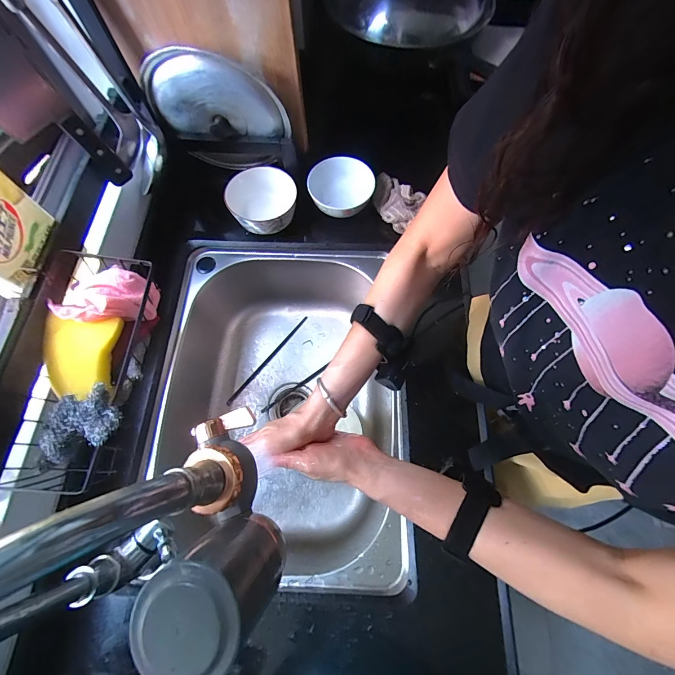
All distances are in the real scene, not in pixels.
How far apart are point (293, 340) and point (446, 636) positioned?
578 millimetres

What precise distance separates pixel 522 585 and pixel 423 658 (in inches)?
10.54

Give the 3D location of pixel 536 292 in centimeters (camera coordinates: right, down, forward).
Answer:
(14.5, -3.3, 23.7)

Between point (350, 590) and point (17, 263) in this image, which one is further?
point (350, 590)

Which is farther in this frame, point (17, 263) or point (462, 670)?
point (462, 670)

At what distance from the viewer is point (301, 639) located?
16.73 inches

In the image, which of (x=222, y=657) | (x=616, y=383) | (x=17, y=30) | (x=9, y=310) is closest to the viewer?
(x=222, y=657)

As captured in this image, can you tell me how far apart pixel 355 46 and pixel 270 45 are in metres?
0.259

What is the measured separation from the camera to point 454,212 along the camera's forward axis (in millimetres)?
305

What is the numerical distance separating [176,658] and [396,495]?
21.1cm

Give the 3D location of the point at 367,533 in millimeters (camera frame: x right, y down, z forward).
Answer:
(47, 314, 523)

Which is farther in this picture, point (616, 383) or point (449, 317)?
point (449, 317)

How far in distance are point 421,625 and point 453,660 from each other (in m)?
0.052

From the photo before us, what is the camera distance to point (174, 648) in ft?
0.549

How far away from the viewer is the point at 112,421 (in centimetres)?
31.3

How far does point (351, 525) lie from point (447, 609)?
0.714ft

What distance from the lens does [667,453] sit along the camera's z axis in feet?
0.597

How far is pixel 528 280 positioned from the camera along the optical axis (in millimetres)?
237

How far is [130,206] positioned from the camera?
1.961ft

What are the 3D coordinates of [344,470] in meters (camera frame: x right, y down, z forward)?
(0.007, 0.139, 0.342)

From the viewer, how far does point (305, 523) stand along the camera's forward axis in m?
0.628

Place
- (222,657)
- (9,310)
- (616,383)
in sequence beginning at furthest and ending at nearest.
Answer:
1. (9,310)
2. (616,383)
3. (222,657)

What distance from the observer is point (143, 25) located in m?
0.442
